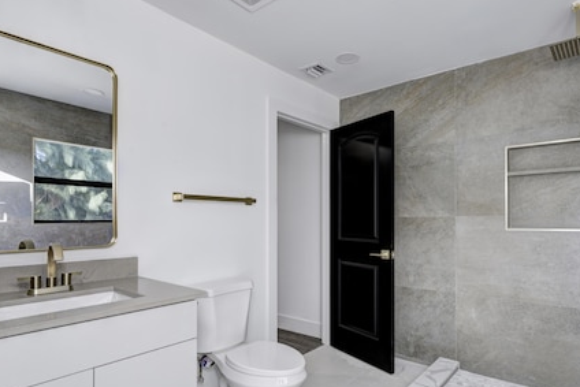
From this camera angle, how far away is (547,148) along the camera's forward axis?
2.34 m

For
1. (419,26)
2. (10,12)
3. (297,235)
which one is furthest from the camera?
(297,235)

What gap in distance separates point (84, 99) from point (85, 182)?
0.39 metres

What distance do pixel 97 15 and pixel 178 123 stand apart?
0.61m

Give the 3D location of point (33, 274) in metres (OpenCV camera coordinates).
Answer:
(-1.07, 0.35, 1.60)

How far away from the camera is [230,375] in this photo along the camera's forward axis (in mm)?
1828

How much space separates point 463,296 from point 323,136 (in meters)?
1.80

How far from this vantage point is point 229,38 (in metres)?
2.43

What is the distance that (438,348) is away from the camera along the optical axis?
8.90 feet

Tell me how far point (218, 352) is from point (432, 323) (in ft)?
5.56

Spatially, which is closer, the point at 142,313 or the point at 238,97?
the point at 142,313

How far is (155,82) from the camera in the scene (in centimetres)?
209

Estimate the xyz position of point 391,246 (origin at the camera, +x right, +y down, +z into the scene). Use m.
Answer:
(0.77, 0.41, 2.68)

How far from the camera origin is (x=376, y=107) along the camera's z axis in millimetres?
3231

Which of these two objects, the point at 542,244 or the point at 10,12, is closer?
the point at 10,12

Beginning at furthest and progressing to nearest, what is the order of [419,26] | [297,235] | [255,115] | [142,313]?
[297,235] > [255,115] > [419,26] > [142,313]

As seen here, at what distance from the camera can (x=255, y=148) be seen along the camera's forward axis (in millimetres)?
2656

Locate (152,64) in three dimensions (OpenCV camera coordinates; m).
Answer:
(-0.73, -0.69, 2.09)

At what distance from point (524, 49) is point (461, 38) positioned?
0.50 meters

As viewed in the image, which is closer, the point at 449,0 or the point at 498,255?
the point at 449,0

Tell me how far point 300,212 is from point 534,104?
2.19 meters

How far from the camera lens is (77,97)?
5.93 ft

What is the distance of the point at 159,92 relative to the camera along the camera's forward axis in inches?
82.9
